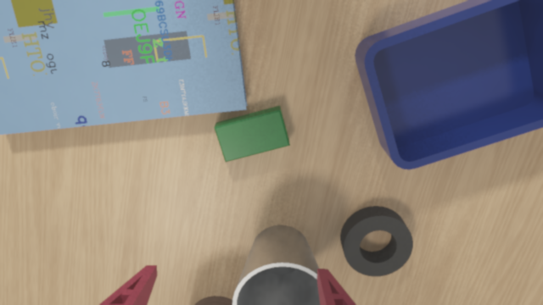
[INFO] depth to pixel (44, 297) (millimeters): 421
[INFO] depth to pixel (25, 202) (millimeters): 389
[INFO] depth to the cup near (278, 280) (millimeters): 401
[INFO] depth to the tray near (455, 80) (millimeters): 351
